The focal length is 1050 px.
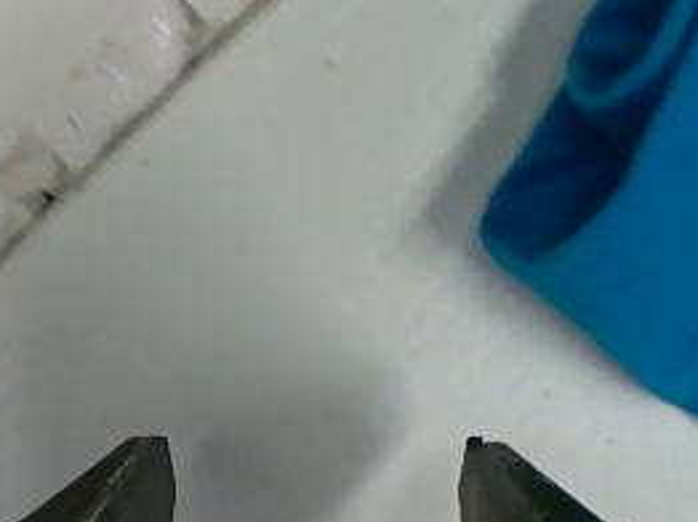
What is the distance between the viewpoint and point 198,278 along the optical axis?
155 millimetres

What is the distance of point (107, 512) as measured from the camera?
109 mm

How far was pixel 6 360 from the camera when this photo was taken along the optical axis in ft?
0.50

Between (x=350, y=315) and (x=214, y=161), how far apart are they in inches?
1.23

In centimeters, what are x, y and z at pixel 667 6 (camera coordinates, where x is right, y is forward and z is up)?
(4.5, 15.3, 3.6)

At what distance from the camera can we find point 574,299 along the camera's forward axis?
0.519 feet

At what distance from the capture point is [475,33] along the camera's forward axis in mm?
154

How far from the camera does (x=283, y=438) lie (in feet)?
0.54

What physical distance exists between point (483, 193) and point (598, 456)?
0.161ft

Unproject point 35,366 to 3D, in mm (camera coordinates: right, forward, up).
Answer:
(-47, 154, -16)

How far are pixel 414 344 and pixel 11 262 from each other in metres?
0.06

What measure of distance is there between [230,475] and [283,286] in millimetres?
32

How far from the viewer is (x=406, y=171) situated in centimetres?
15.7

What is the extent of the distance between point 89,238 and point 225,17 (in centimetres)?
3.7

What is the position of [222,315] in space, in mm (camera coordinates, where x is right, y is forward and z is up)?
(-19, 157, -8)

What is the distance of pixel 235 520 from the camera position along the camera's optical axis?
16.5cm

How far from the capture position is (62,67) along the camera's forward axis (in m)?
0.14

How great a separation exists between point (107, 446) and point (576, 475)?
7.6 centimetres
